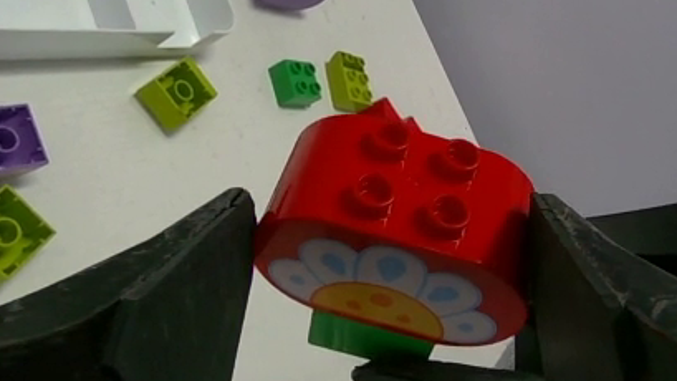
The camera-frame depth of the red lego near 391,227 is 13.0 centimetres.
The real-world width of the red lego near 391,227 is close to 5.5 centimetres.
